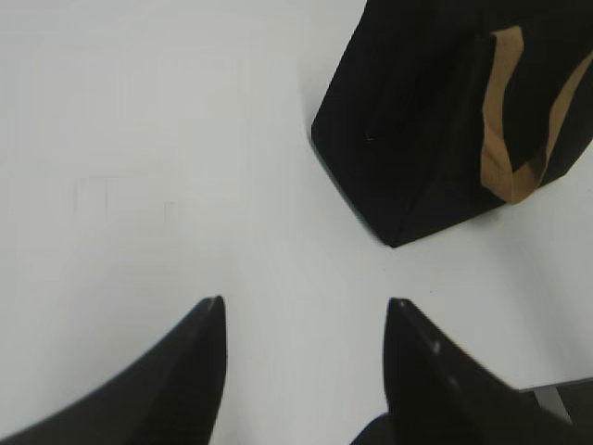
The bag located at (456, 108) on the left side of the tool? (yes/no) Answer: no
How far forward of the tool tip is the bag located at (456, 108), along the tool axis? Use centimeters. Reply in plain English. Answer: 18.9 cm along the approach axis.
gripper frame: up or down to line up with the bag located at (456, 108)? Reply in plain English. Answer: It's up.
